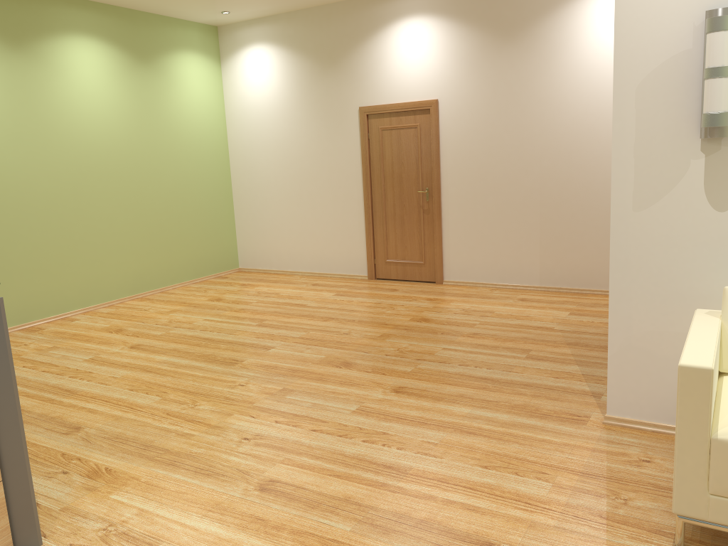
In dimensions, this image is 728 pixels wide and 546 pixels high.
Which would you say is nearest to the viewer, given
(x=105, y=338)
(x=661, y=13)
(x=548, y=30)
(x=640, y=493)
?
(x=640, y=493)

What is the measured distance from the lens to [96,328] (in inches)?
245

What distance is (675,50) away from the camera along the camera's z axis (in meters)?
3.03

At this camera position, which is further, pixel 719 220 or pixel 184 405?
pixel 184 405

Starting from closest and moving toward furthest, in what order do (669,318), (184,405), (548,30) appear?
(669,318)
(184,405)
(548,30)

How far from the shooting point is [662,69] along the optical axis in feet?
10.1

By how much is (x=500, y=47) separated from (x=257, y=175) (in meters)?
3.65

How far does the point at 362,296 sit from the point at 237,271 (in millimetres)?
2693

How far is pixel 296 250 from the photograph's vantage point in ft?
27.8

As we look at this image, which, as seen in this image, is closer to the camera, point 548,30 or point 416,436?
point 416,436

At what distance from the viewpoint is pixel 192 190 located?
27.0 ft

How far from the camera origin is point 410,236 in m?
7.57

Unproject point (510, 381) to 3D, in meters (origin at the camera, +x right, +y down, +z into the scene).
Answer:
(0.99, 0.73, 4.24)

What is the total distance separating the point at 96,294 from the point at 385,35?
4413 mm

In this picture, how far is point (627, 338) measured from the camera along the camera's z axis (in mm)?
3392

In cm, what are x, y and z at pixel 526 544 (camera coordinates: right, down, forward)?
(64, 107, 250)

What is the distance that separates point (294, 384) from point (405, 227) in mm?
3583

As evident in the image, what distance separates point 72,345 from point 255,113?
4071 mm

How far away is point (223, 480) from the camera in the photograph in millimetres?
3127

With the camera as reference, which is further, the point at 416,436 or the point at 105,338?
the point at 105,338

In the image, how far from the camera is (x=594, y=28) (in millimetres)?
6112

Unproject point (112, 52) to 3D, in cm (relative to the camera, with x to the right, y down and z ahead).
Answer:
(-284, -248, 712)

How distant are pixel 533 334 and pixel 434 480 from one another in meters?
2.54
